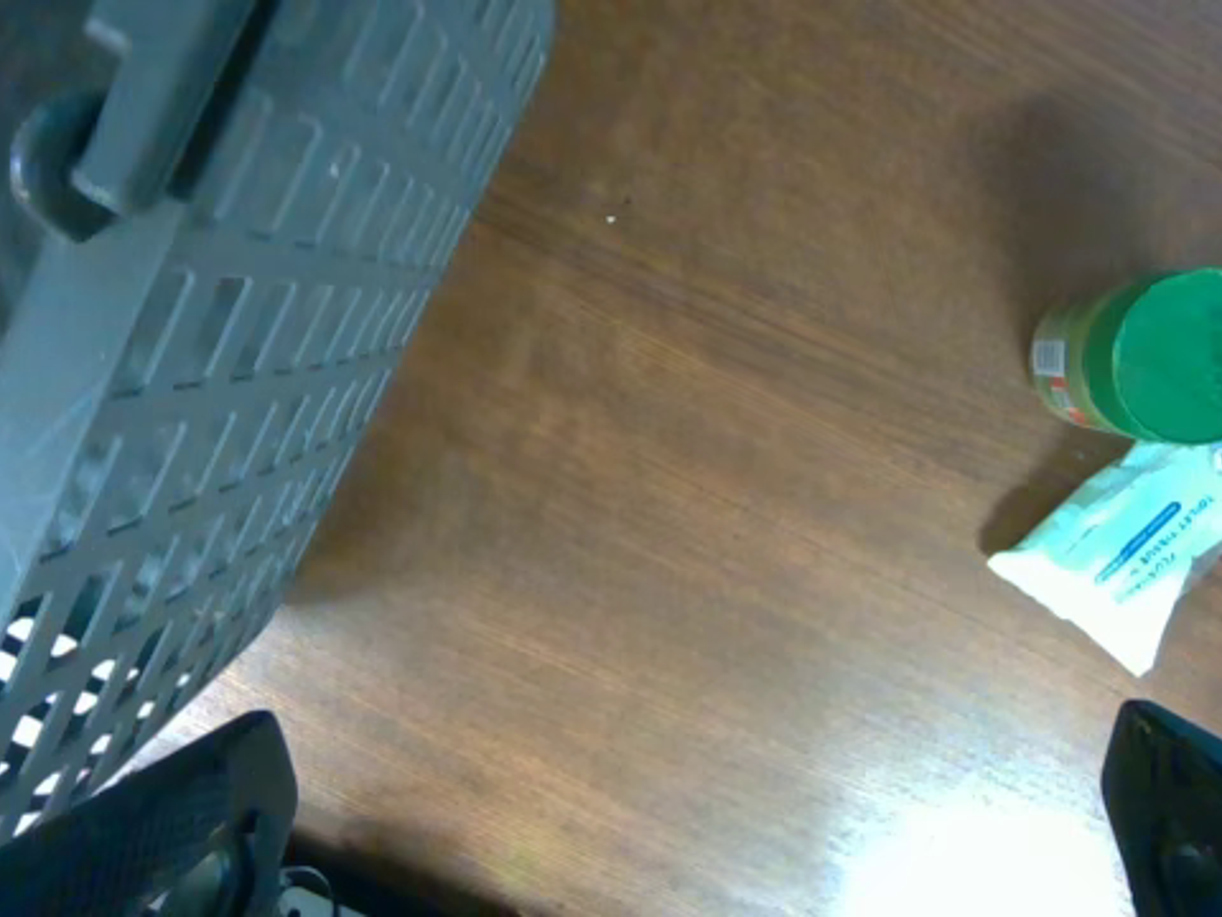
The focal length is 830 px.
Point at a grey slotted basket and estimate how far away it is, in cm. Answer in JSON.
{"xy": [212, 327], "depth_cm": 18.2}
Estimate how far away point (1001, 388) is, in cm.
39.0
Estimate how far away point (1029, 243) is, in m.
0.382
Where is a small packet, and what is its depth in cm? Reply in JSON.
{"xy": [1146, 523], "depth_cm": 35.8}
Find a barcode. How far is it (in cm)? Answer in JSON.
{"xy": [1045, 347], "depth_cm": 36.7}
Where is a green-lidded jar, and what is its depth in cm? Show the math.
Location: (1157, 357)
Opposite edges: (1159, 276), (1159, 439)
Size in pixels = 439 - 276 = 163 px
Physical size: about 6.0 cm
Depth = focal length * physical size / size in pixels = 830 * 6.0 / 163 = 30.6 cm
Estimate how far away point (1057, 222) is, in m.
0.381
